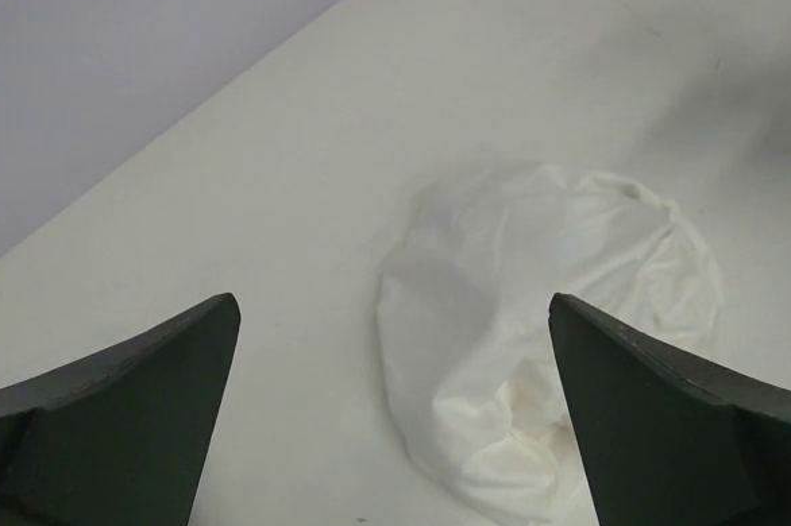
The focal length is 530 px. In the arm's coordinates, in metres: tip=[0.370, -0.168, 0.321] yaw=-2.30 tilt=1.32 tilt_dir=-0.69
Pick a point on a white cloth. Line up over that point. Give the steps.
White cloth: pixel (506, 236)
Going straight down, the gripper lands at: (445, 424)
Offset right in the picture ~ 0.058 m
Offset up in the picture ~ 0.145 m
Picture right, in the arm's axes = (cos(yaw), sin(yaw)) = (cos(-2.30), sin(-2.30)) = (-0.666, -0.746)
Picture up, in the arm's axes = (-sin(yaw), cos(yaw)) = (0.746, -0.666)
Move = offset right * picture right + offset up * picture up = 0.058 * (-0.666, -0.746) + 0.145 * (0.746, -0.666) = (0.070, -0.140) m
New position = tip + move = (0.370, -0.168) + (0.070, -0.140) = (0.440, -0.308) m
Distance to move = sqrt(0.070**2 + (-0.140)**2) = 0.157 m
Lined up to begin with (within 0.02 m)? 0.157 >= 0.02, so no
